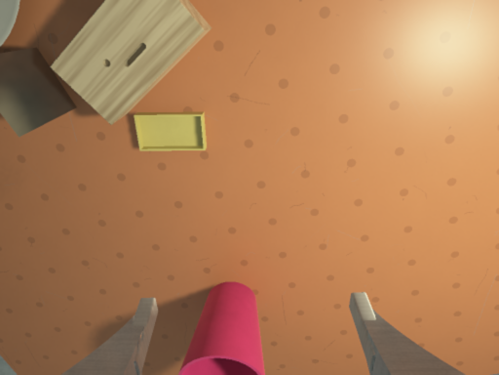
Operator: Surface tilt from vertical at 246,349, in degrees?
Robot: Approx. 7 deg
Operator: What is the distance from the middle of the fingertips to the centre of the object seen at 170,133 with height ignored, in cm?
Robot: Approx. 9 centimetres
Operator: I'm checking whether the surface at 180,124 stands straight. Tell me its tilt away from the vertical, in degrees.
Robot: Approx. 90 deg
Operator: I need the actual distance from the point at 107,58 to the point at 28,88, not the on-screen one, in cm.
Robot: Approx. 7 centimetres
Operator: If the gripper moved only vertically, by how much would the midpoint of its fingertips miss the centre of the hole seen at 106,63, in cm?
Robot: Approx. 14 centimetres
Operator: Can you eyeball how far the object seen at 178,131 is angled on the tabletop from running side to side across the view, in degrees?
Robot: Approx. 1 deg
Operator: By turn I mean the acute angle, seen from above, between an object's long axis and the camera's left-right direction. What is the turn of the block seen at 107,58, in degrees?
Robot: Approx. 41 deg
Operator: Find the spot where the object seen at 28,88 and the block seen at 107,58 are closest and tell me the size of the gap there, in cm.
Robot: Approx. 2 centimetres
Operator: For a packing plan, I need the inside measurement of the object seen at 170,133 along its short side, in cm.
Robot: Approx. 3 centimetres
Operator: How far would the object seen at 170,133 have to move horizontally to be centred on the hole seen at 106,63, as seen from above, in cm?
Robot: Approx. 8 centimetres
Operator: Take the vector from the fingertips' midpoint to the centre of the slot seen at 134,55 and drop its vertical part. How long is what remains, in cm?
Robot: Approx. 12 centimetres
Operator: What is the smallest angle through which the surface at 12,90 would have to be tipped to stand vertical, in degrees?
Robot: Approx. 0 deg
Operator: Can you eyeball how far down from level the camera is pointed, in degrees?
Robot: Approx. 63 deg
